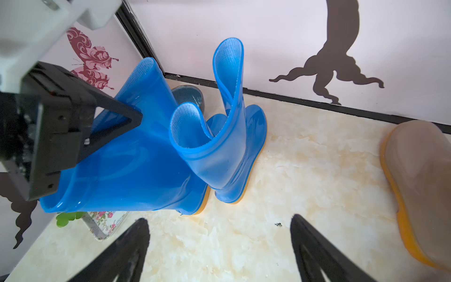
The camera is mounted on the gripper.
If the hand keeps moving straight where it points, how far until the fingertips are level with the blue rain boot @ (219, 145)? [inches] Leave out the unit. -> 1.7
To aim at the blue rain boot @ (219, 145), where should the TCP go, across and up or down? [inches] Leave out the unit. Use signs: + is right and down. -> +0.0, -1.0
